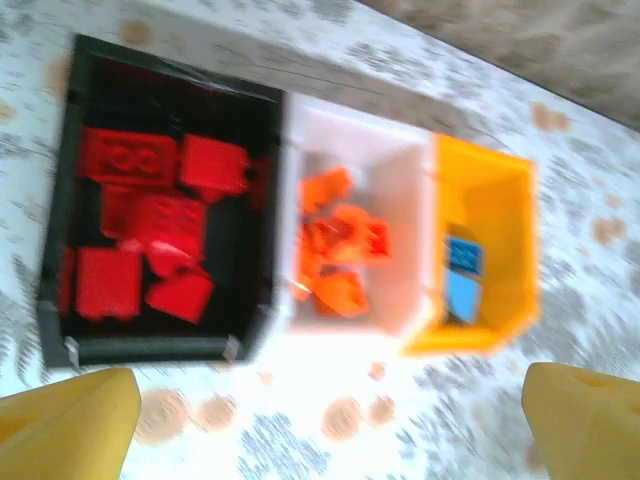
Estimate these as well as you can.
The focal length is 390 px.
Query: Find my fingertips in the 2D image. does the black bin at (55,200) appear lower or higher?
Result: The black bin at (55,200) is higher in the 2D image.
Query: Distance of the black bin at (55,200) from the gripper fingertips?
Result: It's 17.1 cm.
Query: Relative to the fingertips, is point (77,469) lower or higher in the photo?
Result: In the photo, point (77,469) appears lower than the fingertips.
